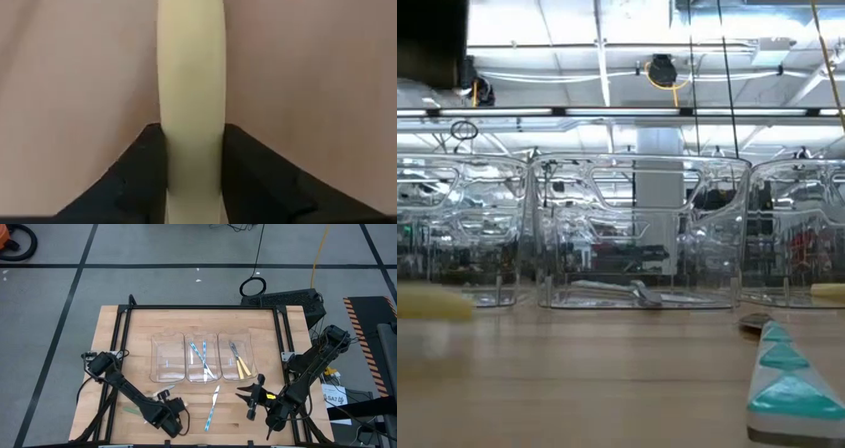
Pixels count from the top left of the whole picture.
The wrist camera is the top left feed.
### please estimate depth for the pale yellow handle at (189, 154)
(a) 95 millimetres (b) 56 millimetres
(a) 95 millimetres

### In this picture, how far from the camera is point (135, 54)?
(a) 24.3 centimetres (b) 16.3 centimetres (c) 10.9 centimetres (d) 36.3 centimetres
(c) 10.9 centimetres

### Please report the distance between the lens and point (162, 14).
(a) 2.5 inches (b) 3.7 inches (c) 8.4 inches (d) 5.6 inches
(b) 3.7 inches

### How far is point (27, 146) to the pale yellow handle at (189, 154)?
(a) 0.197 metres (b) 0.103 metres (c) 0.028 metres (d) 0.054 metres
(d) 0.054 metres

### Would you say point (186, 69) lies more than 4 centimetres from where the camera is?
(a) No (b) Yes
(b) Yes

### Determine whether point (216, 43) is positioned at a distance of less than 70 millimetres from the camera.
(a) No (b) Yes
(a) No

